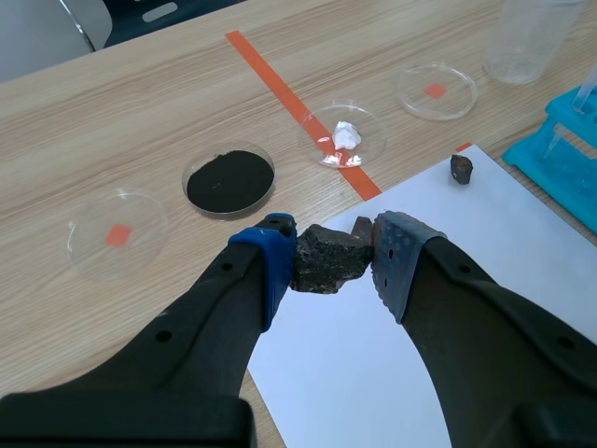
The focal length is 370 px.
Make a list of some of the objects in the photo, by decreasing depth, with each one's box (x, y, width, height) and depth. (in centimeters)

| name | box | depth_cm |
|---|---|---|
| clear petri dish | [396, 63, 82, 57] | 41.9 |
| clear plastic cup | [484, 0, 104, 84] | 37.4 |
| clear petri dish | [298, 100, 88, 68] | 36.7 |
| clear petri dish | [182, 141, 93, 79] | 35.6 |
| black powder | [187, 150, 87, 63] | 35.5 |
| small brown rock | [451, 155, 22, 30] | 33.4 |
| blue test tube rack | [503, 88, 94, 144] | 33.2 |
| clear petri dish | [67, 189, 101, 91] | 33.1 |
| white paper sheet | [249, 147, 348, 301] | 26.2 |

